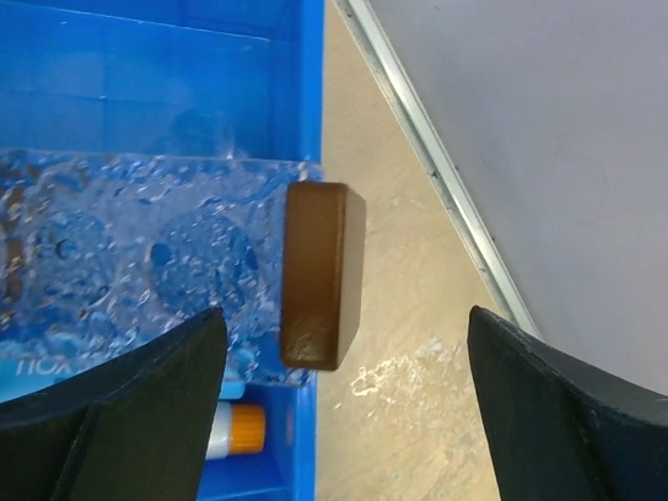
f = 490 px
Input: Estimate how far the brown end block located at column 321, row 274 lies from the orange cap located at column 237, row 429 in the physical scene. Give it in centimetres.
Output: 15.5 centimetres
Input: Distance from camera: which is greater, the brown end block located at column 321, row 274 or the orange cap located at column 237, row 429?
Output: The orange cap
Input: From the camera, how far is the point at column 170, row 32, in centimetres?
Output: 27.2 centimetres
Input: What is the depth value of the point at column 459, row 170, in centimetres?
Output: 36.9 centimetres
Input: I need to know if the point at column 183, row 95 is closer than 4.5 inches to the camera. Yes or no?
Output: No
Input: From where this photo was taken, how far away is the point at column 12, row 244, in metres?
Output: 0.176 metres
